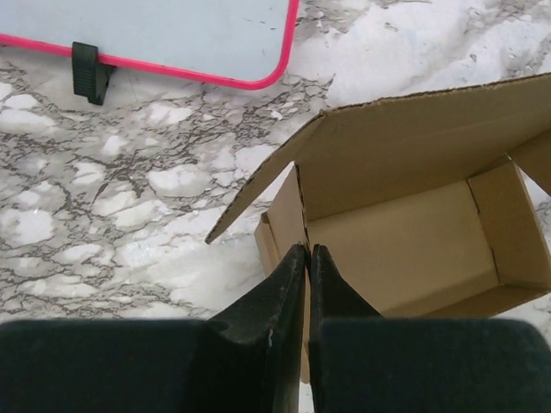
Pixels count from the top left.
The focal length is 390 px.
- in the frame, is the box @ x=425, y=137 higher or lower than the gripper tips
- Higher
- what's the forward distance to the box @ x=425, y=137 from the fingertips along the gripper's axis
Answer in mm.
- 42 millimetres
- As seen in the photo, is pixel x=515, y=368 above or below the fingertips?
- Below
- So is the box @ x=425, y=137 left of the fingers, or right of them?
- Right
